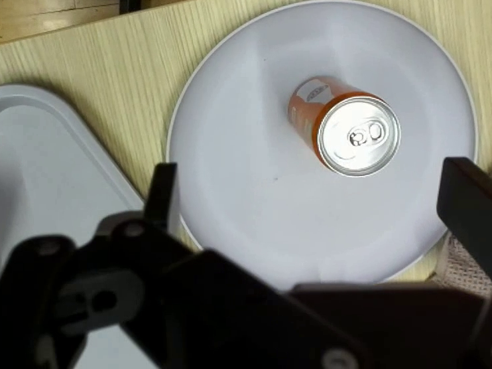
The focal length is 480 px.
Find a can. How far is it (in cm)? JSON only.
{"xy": [345, 122], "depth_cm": 30.9}
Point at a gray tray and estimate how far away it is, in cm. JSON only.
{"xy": [12, 154], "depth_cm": 41.3}
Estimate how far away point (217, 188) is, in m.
0.43
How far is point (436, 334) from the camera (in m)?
0.08
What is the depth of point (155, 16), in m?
0.39
